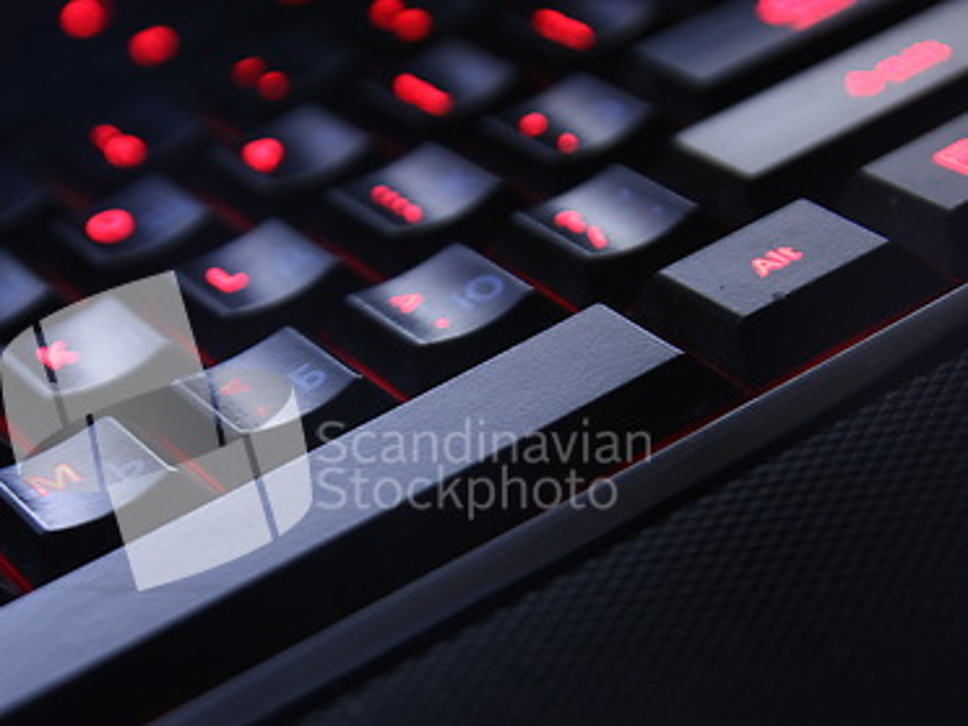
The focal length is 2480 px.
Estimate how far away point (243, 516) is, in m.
0.186
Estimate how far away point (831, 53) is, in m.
0.223
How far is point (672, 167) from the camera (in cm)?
21.5
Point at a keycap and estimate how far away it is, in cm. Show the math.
Pixel: (781, 292)
Endpoints: (641, 318), (925, 269)
Apparent size = sqrt((925 - 641)**2 + (318 - 269)**2) = 288 px
Physical size ~ 2.3 cm
Distance = focal length * physical size / apparent size = 2480 * 2.3 / 288 = 19.8 cm
